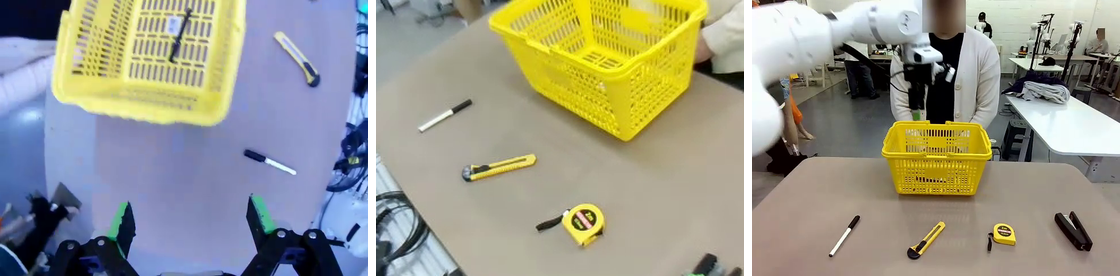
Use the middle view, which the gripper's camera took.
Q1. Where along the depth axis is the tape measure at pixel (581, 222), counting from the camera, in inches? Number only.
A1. 24.1

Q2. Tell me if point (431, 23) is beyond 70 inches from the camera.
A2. Yes.

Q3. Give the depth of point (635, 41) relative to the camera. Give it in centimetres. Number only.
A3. 83.4

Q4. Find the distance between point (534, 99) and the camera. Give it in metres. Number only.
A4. 0.869

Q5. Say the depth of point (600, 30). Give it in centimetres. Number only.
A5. 90.2

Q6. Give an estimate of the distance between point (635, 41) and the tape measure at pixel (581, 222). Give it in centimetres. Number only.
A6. 41.8

